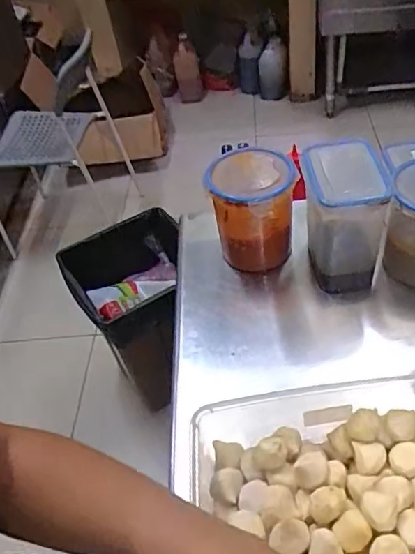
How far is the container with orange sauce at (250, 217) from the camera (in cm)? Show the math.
Opposite edges: (250, 147), (251, 273)
Physical size: about 20.8 cm
Size in pixels = sqrt((251 - 250)^2 + (273 - 147)^2) = 126 px
Focal length: about 520 px
Depth = focal length * physical size / size in pixels = 520 * 20.8 / 126 = 85.8 cm
